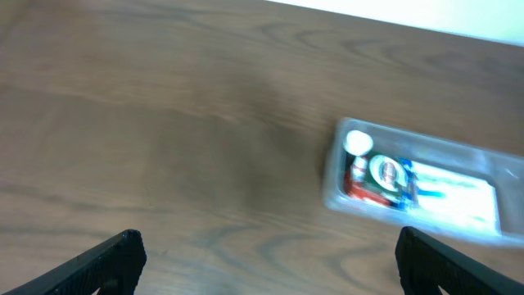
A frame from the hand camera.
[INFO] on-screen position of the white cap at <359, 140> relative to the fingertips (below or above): Above
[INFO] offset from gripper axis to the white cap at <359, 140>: Right 14 cm; down 10 cm
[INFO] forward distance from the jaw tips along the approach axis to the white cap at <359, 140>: 30 cm
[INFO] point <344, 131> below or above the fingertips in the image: Above
